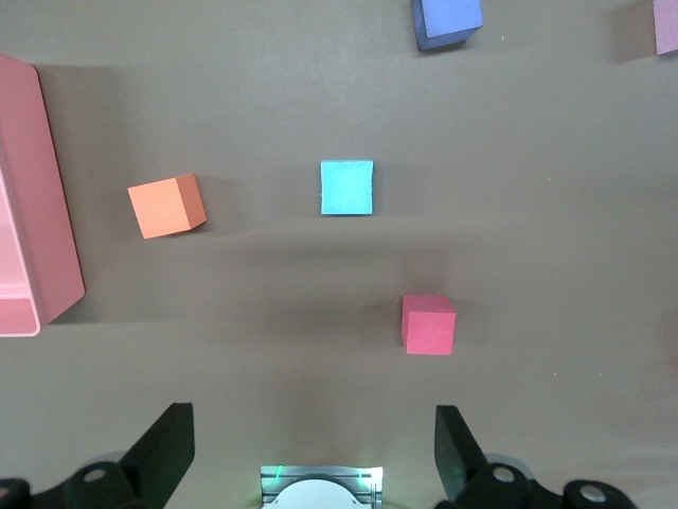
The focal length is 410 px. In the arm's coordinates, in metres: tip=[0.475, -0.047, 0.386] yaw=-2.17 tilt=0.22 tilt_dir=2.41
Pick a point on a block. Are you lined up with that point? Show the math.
Block: pixel (167, 206)
Spot straight below the gripper: (342, 217)
Gap right in the image ≈ -0.199 m
Gap up in the image ≈ 0.030 m
Image right, in the arm's axes = (cos(yaw), sin(yaw)) = (cos(-2.17), sin(-2.17)) = (-0.564, -0.826)
Image up, in the arm's axes = (-sin(yaw), cos(yaw)) = (0.826, -0.564)
Move = gap right × image right + gap up × image up = -0.199 × (-0.564, -0.826) + 0.030 × (0.826, -0.564) = (0.137, 0.147) m
New position = tip + move = (0.475, -0.047) + (0.137, 0.147) = (0.612, 0.100) m
Length of the move = √(0.137² + 0.147²) = 0.201 m
Lined up (within 0.02 m)? 0.201 ≥ 0.02, so no
